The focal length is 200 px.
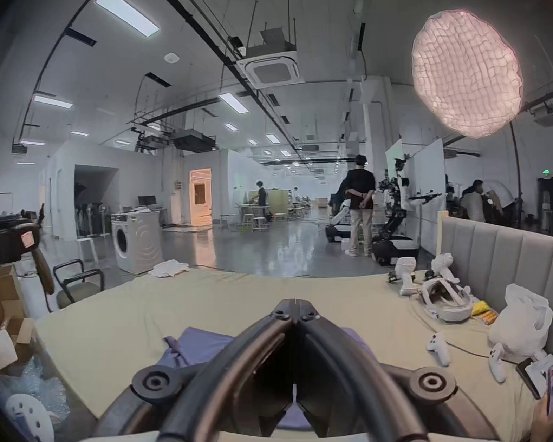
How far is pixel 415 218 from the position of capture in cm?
321.8

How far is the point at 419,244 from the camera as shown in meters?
2.986

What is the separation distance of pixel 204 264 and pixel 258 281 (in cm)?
227.1

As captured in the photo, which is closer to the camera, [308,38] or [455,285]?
[455,285]

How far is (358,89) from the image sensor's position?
5639 mm

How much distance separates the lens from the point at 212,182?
7470mm

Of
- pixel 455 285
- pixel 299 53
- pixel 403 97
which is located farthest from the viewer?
pixel 403 97

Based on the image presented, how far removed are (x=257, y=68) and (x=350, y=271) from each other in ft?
11.689

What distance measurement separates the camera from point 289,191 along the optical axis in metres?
7.552

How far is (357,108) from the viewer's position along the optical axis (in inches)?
249.40

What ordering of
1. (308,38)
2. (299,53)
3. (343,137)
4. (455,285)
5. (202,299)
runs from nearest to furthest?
(455,285) < (202,299) < (308,38) < (299,53) < (343,137)

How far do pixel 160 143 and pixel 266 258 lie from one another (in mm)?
6447

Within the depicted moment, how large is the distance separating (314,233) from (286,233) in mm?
785

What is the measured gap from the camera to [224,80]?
5.404 m

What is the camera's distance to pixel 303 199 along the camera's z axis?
293.45 inches

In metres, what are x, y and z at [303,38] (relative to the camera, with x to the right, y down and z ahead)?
(0.547, -4.677, 3.641)

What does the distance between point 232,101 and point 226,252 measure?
3471 millimetres

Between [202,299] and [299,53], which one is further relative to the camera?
[299,53]

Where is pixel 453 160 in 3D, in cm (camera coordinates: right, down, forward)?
(834.9, -286.0, 667.3)

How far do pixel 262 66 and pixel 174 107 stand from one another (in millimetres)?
5757

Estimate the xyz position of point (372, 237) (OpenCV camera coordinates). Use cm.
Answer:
(157.7, 27.7, 302.8)

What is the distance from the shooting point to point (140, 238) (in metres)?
2.365

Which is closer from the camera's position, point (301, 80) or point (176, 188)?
point (301, 80)
